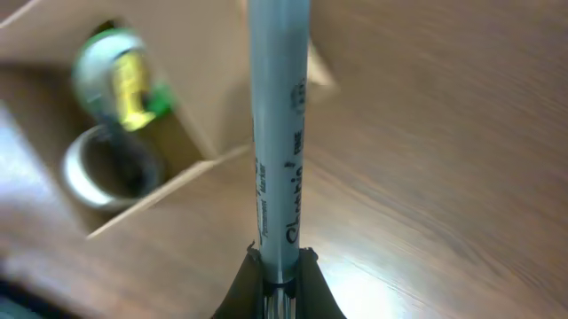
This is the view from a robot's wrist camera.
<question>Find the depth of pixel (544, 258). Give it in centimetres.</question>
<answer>Pixel (544, 258) sits 34.0 cm from the camera.</answer>
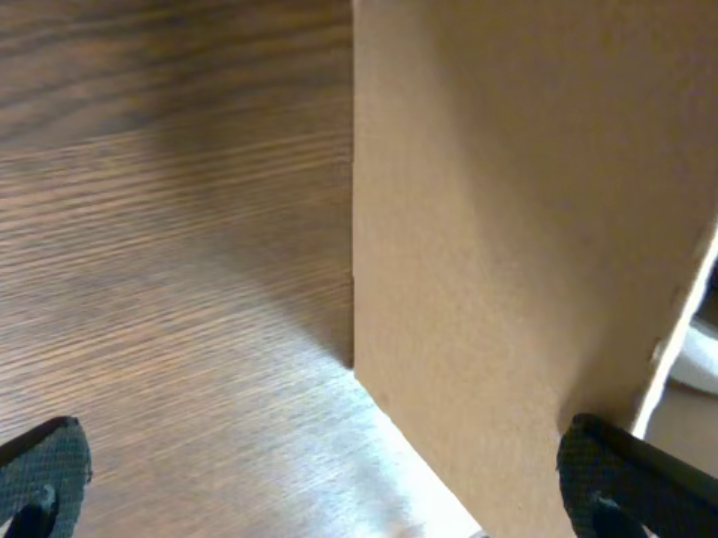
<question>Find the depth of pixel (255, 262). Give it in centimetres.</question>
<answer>Pixel (255, 262) sits 15.3 cm from the camera.</answer>
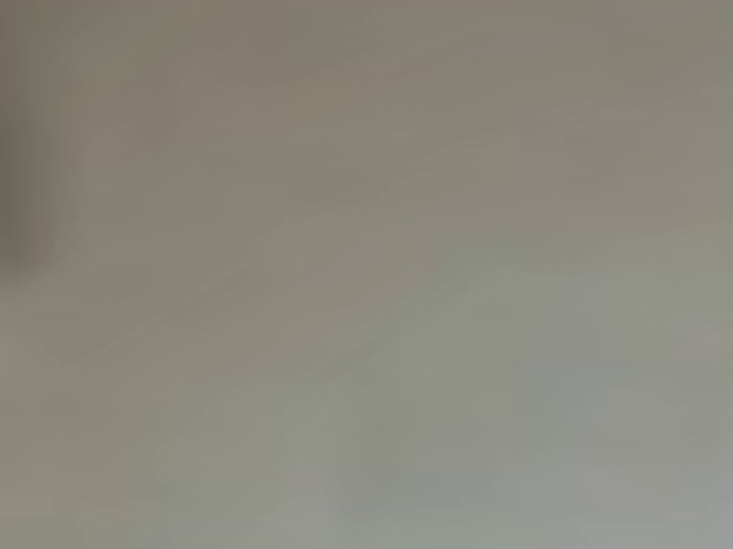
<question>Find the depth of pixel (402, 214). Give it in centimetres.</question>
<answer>Pixel (402, 214) sits 23.3 cm from the camera.</answer>
